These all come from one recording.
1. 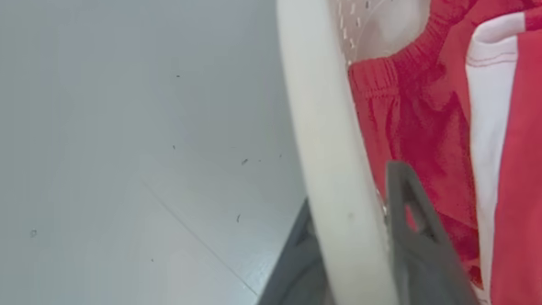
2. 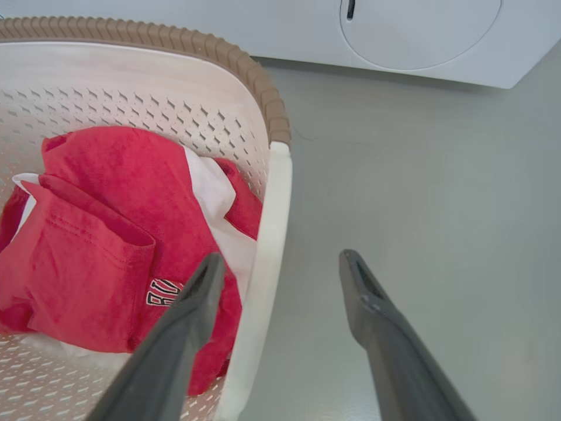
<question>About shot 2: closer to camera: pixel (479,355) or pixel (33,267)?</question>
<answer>pixel (33,267)</answer>
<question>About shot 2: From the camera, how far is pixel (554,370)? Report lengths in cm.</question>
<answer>23.1</answer>
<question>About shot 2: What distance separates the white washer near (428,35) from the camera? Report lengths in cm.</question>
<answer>22.2</answer>
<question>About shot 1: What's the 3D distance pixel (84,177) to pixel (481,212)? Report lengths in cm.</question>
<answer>18.8</answer>
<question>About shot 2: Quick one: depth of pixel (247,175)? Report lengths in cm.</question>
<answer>21.6</answer>
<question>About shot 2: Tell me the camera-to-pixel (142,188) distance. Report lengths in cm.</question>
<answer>21.0</answer>
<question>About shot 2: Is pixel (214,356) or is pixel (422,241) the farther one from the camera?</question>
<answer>pixel (422,241)</answer>
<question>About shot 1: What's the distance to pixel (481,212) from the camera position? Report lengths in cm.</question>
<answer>15.5</answer>
